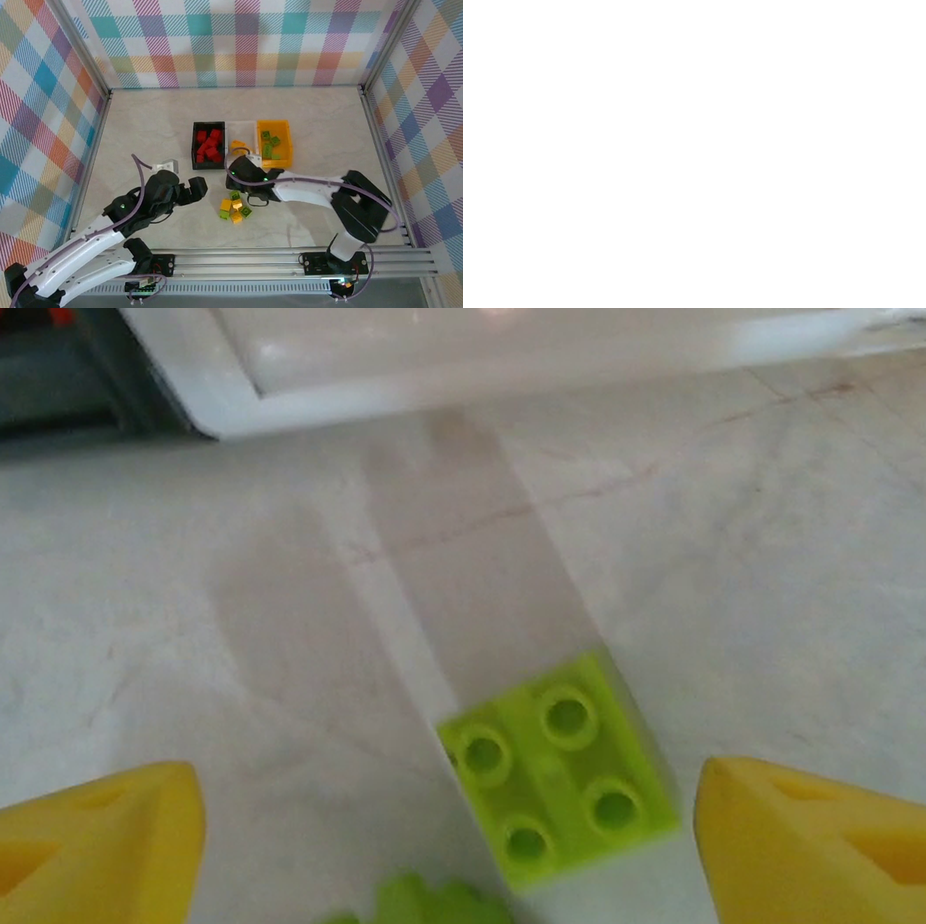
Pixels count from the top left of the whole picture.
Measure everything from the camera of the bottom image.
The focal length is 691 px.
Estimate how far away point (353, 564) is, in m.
0.152
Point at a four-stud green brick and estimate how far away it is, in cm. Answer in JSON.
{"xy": [558, 786], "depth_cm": 11.4}
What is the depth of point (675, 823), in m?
0.109
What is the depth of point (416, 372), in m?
0.112
